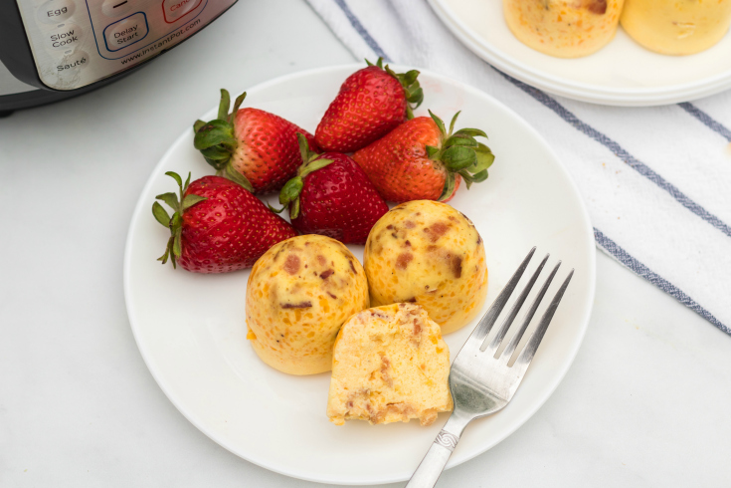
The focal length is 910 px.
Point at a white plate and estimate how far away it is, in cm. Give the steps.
Location: (295, 407)
Opposite edges: (156, 379), (582, 204)
Size in pixels = sqrt((582 - 156)^2 + (379 - 204)^2) = 461 px
Actual size: about 20.1 cm
Depth = focal length * actual size / size in pixels = 910 * 20.1 / 461 = 39.7 cm
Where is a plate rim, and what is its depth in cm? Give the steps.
Location: (349, 481)
Opposite edges: (126, 310), (596, 262)
Size in pixels = sqrt((596 - 126)^2 + (310 - 262)^2) = 472 px
Actual size: about 19.9 cm
Depth = focal length * actual size / size in pixels = 910 * 19.9 / 472 = 38.4 cm
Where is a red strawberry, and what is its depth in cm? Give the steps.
Location: (217, 226)
Opposite edges: (152, 213), (296, 234)
Size in pixels = sqrt((296 - 152)^2 + (234 - 213)^2) = 146 px
Actual size: about 6.1 cm
Depth = focal length * actual size / size in pixels = 910 * 6.1 / 146 = 38.0 cm
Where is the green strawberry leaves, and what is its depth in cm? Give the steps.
Location: (221, 139)
Opposite edges: (221, 89), (224, 176)
Size in pixels = sqrt((224 - 221)^2 + (176 - 89)^2) = 87 px
Actual size: about 3.8 cm
Depth = focal length * actual size / size in pixels = 910 * 3.8 / 87 = 39.7 cm
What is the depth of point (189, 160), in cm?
41.8
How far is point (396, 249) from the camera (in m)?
0.369
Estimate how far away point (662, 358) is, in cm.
42.0
